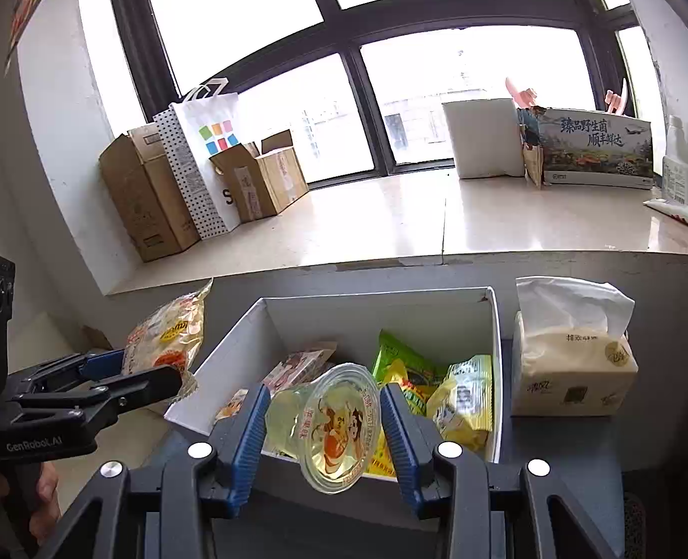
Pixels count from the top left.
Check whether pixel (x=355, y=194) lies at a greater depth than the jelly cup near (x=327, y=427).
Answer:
yes
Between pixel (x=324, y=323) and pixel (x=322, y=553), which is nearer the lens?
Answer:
pixel (x=322, y=553)
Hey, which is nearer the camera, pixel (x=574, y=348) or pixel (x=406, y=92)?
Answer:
pixel (x=574, y=348)
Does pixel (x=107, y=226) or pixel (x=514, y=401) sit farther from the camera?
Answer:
pixel (x=107, y=226)
